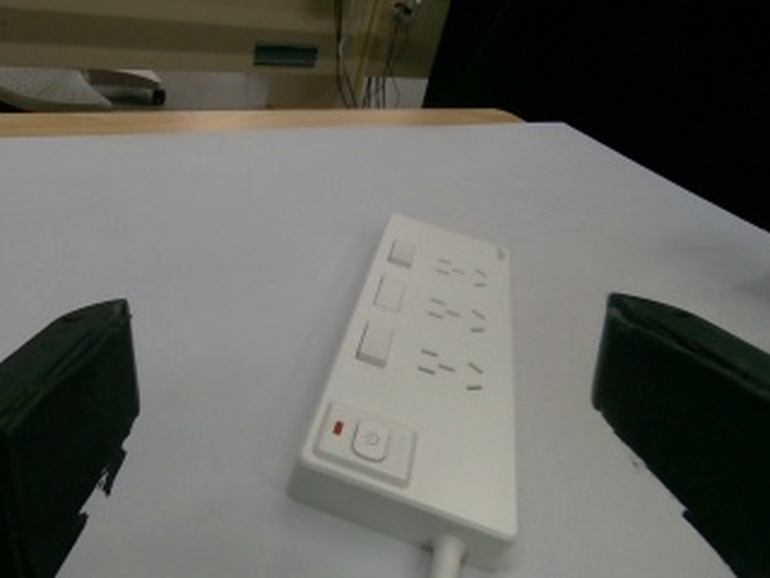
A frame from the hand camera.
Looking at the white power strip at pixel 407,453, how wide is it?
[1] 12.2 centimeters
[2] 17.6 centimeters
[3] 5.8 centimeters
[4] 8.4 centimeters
[4] 8.4 centimeters
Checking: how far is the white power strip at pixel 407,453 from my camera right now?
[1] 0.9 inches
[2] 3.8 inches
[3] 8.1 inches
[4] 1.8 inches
[3] 8.1 inches
